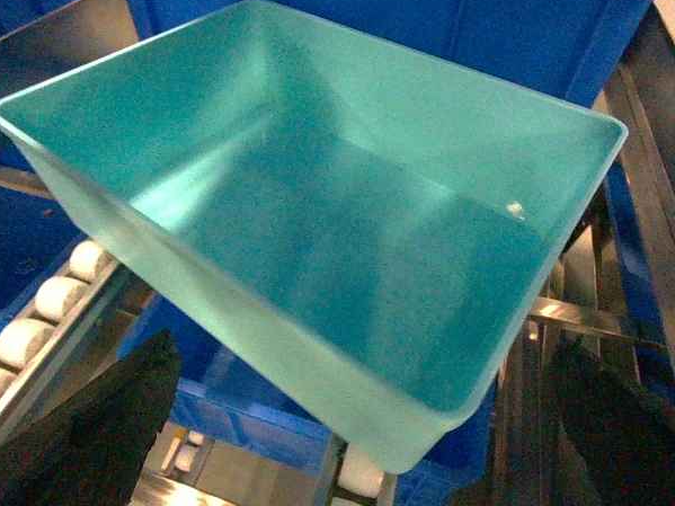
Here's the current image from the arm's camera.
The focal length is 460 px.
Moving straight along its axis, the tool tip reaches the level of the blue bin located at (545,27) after 32 cm.
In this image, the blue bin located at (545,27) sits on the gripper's right.
